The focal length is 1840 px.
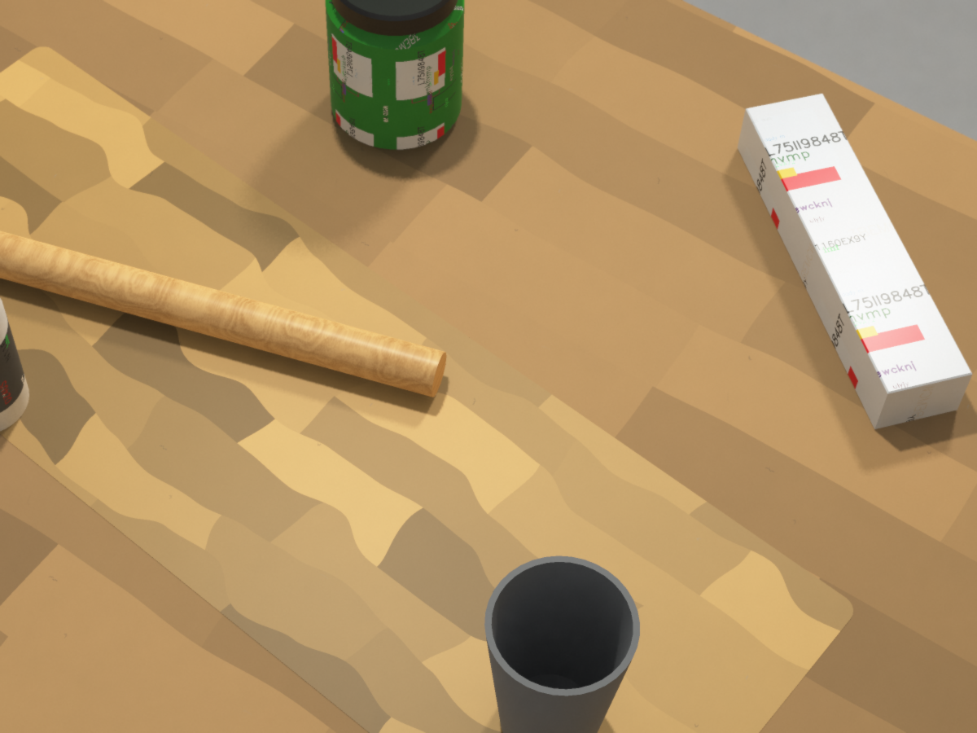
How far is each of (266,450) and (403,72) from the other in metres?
0.226

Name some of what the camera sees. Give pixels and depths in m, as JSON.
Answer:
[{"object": "cup", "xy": [558, 644], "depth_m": 0.860}]

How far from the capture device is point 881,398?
37.56 inches

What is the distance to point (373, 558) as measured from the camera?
0.918 metres

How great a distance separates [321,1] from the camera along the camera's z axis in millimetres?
1145

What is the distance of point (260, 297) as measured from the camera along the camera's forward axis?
101.0 cm

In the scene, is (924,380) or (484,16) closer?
(924,380)

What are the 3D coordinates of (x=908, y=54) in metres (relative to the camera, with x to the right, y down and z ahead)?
(0.518, -0.384, 2.270)

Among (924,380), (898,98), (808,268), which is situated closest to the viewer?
(924,380)

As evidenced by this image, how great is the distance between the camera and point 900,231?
1.052 m

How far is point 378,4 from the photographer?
0.993 metres

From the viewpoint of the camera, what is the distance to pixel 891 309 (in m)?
0.975

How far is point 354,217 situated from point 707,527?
0.274m

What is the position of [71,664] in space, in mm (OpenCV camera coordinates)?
(-200, 143, 879)

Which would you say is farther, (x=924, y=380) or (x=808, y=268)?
(x=808, y=268)

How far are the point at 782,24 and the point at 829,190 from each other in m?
1.327

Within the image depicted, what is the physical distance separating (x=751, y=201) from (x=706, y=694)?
0.314 m

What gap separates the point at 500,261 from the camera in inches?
40.54
